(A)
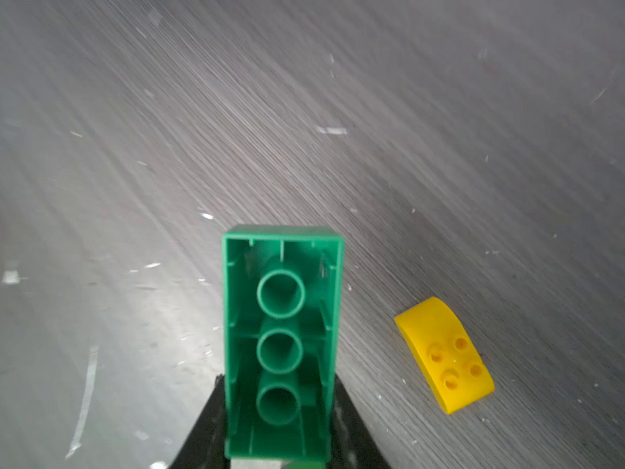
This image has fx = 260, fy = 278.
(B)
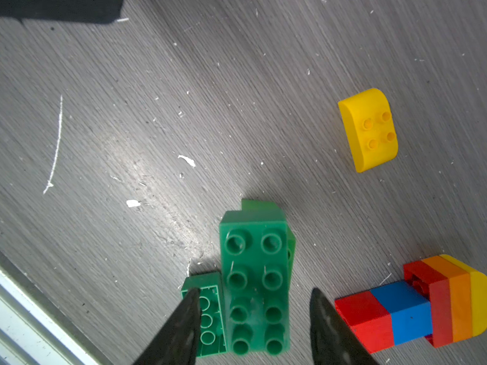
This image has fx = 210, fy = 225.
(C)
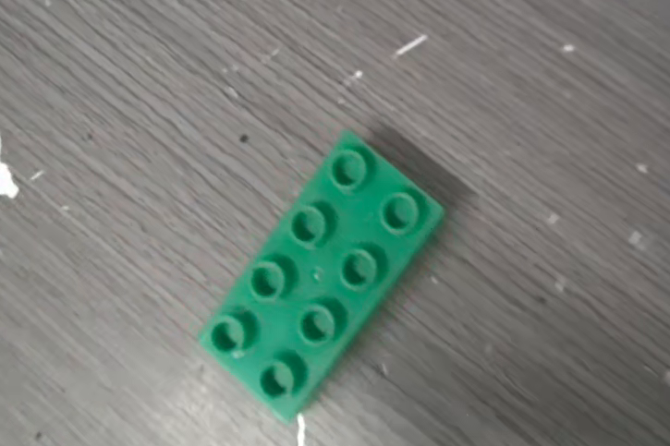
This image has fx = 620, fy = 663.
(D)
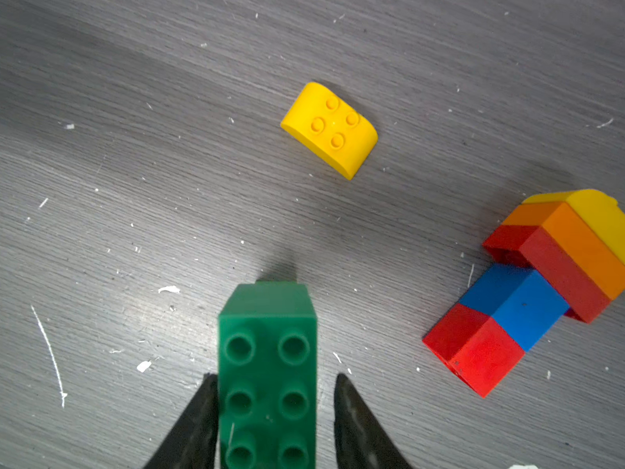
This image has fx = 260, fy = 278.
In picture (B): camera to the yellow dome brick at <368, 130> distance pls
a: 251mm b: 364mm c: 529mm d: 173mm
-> d
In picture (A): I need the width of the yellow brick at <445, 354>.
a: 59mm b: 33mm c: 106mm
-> b
